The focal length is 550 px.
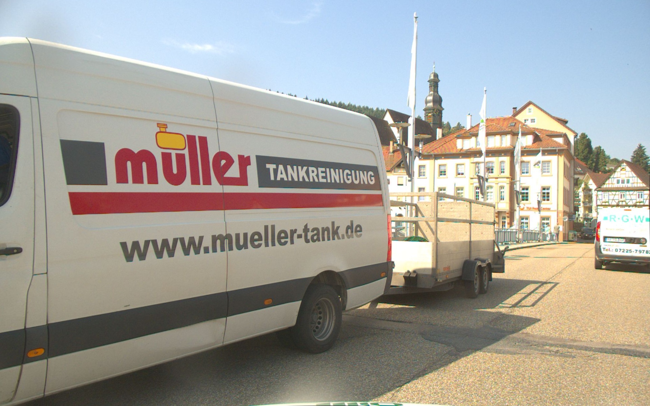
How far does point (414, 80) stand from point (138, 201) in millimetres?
17643

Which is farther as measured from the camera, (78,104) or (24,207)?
(78,104)

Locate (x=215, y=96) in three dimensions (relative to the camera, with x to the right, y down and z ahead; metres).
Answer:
(-1.00, -0.85, 4.75)

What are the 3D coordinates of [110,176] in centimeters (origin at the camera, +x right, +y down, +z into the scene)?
(-153, -16, 380)

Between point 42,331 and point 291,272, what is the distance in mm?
2364

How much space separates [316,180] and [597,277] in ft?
35.8

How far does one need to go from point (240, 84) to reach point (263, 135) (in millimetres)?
495

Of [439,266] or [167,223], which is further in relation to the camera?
[439,266]

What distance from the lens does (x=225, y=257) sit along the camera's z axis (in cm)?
462

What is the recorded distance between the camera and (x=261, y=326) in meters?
5.09

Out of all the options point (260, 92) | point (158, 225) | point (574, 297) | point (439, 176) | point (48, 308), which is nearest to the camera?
point (48, 308)

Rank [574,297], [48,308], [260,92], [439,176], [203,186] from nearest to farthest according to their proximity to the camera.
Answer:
[48,308] < [203,186] < [260,92] < [574,297] < [439,176]

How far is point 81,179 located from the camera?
11.9ft

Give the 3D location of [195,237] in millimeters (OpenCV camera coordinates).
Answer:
(-1065, 285, 4334)

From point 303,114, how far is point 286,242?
1.34m

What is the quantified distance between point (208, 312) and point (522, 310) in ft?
19.2

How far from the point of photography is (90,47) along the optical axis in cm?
375

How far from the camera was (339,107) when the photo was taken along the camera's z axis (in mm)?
6381

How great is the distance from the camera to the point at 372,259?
646 cm

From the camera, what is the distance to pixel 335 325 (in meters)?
6.01

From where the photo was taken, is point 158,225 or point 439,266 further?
point 439,266

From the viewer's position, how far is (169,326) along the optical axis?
409 cm

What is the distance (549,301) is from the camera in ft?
31.0
